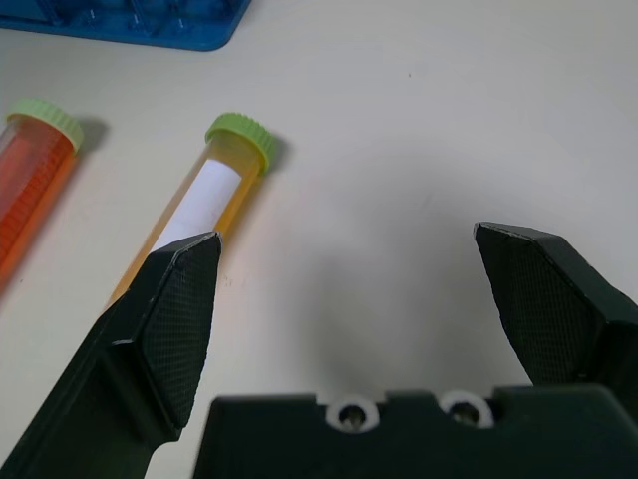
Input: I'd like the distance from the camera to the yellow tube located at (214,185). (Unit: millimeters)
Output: 175 millimeters, roughly.
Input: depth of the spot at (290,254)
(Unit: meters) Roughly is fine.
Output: Close to 0.18 meters.
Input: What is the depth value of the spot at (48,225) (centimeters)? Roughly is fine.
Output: It's about 20 centimeters away.
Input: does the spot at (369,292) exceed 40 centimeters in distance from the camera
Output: No
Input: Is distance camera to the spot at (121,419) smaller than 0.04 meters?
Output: No
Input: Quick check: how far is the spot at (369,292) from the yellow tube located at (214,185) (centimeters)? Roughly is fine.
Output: Around 8 centimeters, point to point.
